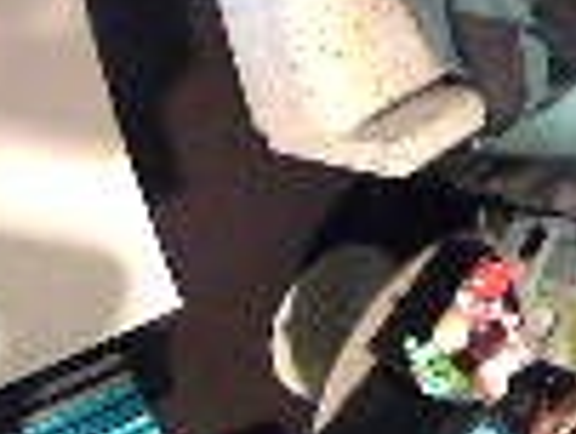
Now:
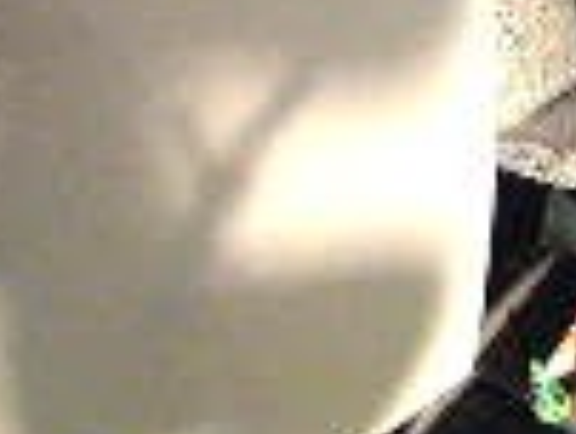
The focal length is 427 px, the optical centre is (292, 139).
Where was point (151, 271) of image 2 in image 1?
out of view
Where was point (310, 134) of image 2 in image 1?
out of view
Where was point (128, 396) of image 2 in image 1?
out of view
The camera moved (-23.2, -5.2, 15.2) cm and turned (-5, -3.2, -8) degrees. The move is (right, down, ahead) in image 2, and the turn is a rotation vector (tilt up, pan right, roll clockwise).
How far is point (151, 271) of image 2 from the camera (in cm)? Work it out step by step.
Same point in image 1: out of view, so can't triangulate
Estimated depth ≈ 13.7 cm
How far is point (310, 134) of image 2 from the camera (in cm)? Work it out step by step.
Same point in image 1: out of view, so can't triangulate
Estimated depth ≈ 15.7 cm
